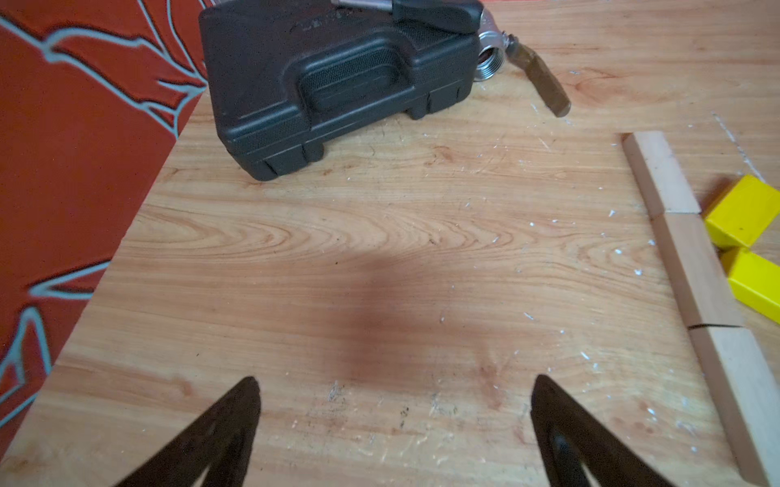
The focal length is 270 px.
pre-approach fingertip alignment for the metal valve: right 10.0 cm, then up 11.2 cm
the metal valve forward separation from fingertips along the gripper's axis: 26.3 cm
fingertip-to-pale wood stem lateral offset: right 20.4 cm
gripper tip distance to the black plastic case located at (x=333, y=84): 23.0 cm
the pale wood stem approach depth from fingertips: 9.4 cm
